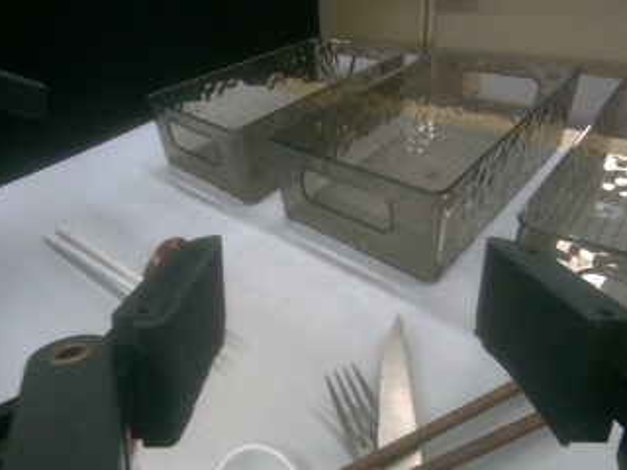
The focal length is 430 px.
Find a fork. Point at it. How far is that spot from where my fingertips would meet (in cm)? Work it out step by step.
Where the fingertips would meet: at (346, 260), depth ≈ 11.2 cm
Fork: at (355, 398), depth ≈ 23.6 cm
Forward = object depth - fingertip depth = 23.6 - 11.2 = 12.4 cm
Right of the fingertips ≈ 1.5 cm
Down from the fingertips ≈ 8.4 cm
Straight-line distance = √(forward² + right² + down²) = √(12.4² + 1.5² + 8.4²) = 15.1 cm
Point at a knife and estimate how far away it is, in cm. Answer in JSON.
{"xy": [398, 422], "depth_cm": 21.2}
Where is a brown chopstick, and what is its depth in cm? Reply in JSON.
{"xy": [392, 451], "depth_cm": 19.6}
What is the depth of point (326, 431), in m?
0.223
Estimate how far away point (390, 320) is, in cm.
27.7
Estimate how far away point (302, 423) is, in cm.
22.8
